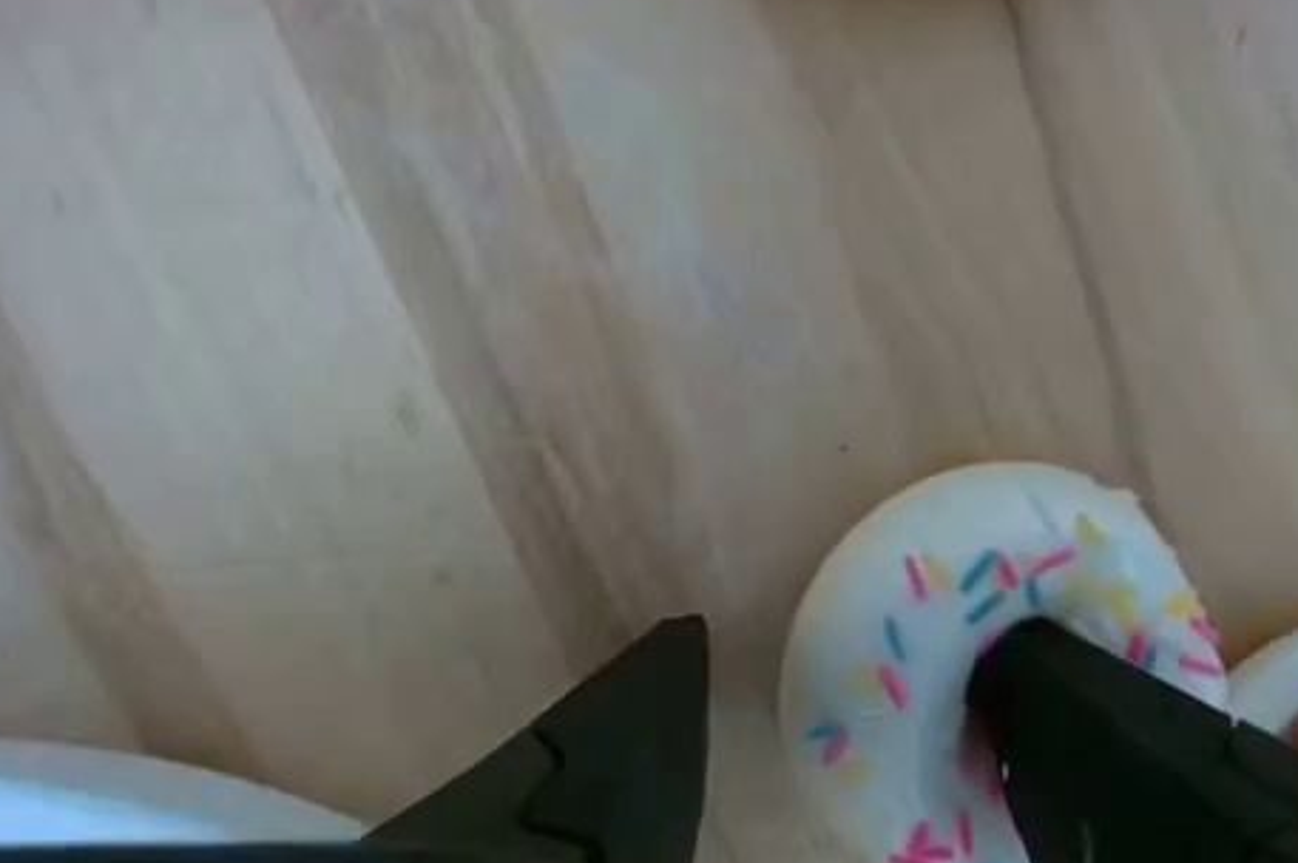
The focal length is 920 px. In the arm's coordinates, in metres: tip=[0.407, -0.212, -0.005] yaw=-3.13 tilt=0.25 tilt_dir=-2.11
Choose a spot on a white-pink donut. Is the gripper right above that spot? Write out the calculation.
White-pink donut: at (930, 722)
Spot straight below the gripper: (839, 635)
Offset right in the image: about 0.005 m
Offset up in the image: about -0.004 m
Image right, in the arm's axes = (cos(yaw), sin(yaw)) = (cos(-3.13), sin(-3.13)) = (-1.000, -0.012)
Image up, in the arm's axes = (-sin(yaw), cos(yaw)) = (0.012, -1.000)
Move = offset right * image right + offset up * image up = 0.005 * (-1.000, -0.012) + (-0.004) * (0.012, -1.000) = (-0.005, 0.004) m
Goal = tip + move = (0.407, -0.212) + (-0.005, 0.004) = (0.402, -0.208) m
Distance to move = sqrt((-0.005)^2 + 0.004^2) = 0.006 m
Lined up (within 0.02 m)? 0.006 < 0.02, so yes
